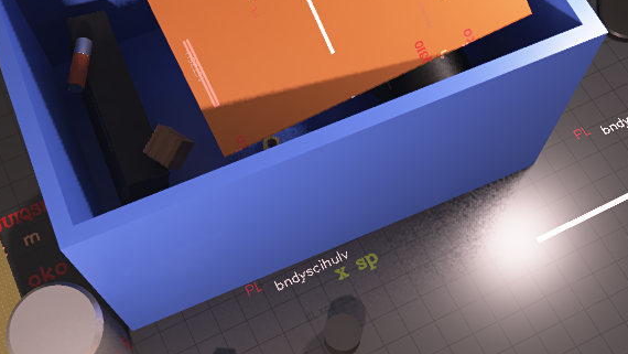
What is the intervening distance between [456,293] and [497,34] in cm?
22.9

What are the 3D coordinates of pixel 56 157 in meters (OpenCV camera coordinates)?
(-0.183, -0.014, 0.585)

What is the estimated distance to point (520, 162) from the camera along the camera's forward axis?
0.76 meters

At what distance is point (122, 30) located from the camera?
0.83 metres

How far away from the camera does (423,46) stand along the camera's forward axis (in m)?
0.60

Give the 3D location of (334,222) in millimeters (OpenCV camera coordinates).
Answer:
(17, 38, 694)

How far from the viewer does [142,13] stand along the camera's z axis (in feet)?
2.68

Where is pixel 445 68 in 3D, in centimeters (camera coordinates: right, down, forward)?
(10.9, -8.9, 68.9)

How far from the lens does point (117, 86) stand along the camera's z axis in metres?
0.72

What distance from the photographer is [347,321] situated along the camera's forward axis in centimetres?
70.1

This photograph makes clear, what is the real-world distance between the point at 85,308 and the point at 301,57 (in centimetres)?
24.8

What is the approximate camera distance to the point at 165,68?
829mm

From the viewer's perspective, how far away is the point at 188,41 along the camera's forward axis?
0.60 meters

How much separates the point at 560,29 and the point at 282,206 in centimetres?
24.4

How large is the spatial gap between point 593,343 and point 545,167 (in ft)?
0.55

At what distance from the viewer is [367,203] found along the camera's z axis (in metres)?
0.69

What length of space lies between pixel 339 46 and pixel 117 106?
220 mm
